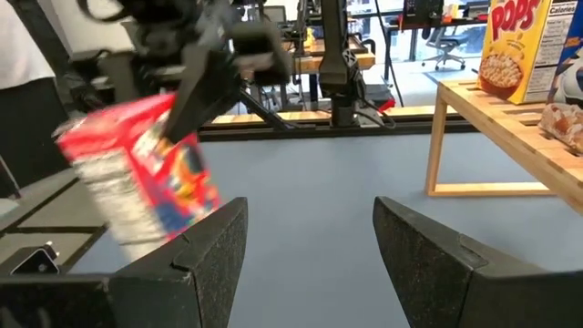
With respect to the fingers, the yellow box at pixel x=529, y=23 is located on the right.
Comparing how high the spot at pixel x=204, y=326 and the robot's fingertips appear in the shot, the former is lower.
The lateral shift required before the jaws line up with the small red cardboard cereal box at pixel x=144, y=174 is 10 cm to the left.
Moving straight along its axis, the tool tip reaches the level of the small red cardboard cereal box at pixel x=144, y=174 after 7 cm.
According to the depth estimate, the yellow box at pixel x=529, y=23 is 25 cm from the camera.
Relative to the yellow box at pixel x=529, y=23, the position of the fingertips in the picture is lower.
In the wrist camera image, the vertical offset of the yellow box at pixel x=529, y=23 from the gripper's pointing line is 8 cm up.
